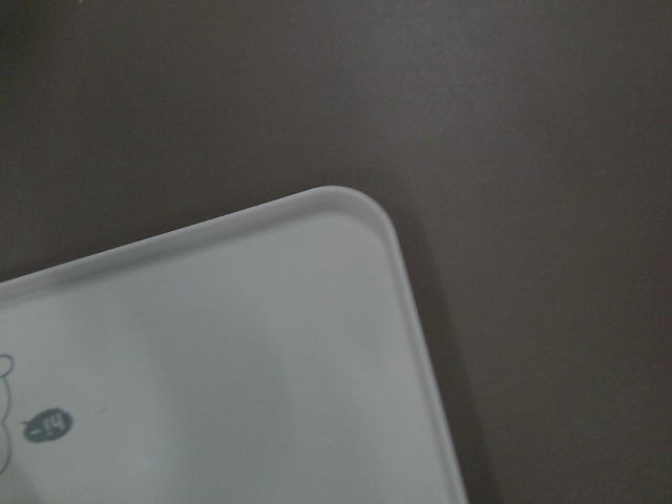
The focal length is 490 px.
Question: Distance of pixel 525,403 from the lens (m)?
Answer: Around 0.235 m.

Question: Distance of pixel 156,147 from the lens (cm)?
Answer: Around 27.4 cm.

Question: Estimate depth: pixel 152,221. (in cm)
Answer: Around 26.8 cm.

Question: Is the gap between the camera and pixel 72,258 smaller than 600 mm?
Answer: Yep.

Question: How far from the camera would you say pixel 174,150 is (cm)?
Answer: Around 27.2 cm.

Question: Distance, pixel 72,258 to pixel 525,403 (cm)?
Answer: Around 25.1 cm.

